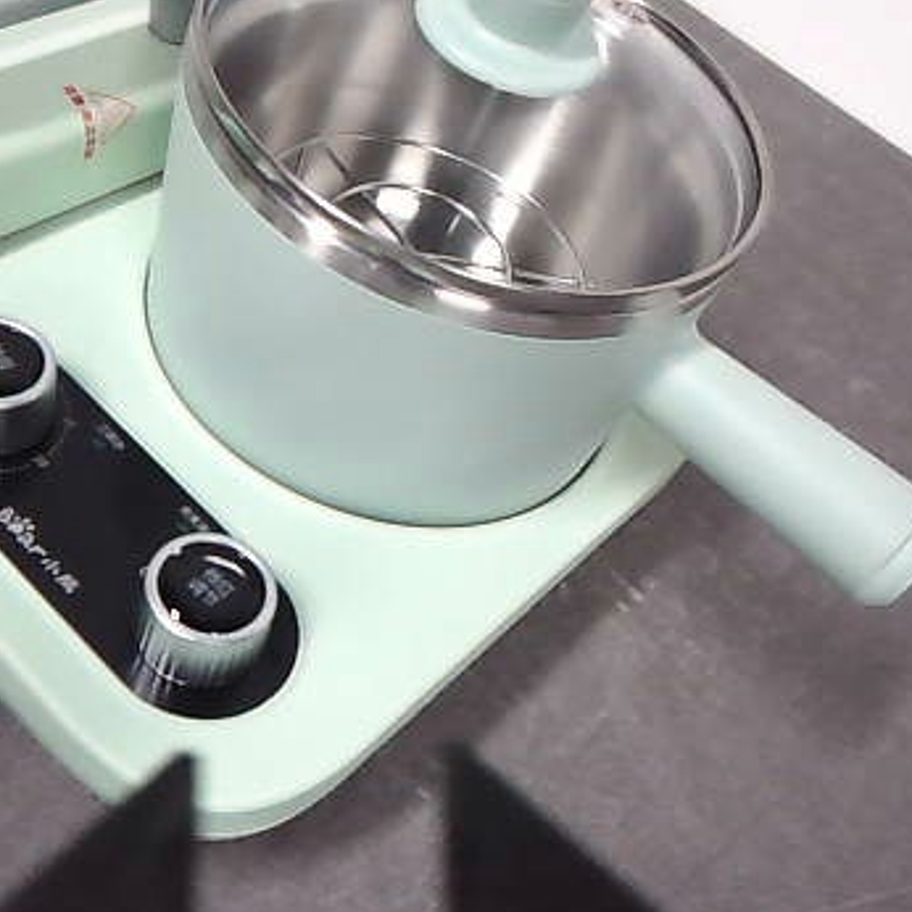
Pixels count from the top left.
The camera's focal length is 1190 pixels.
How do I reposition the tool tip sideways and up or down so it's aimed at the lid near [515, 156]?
6.0cm to the right; 4.0cm up.
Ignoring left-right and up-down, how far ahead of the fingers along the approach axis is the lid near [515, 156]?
26.8cm.
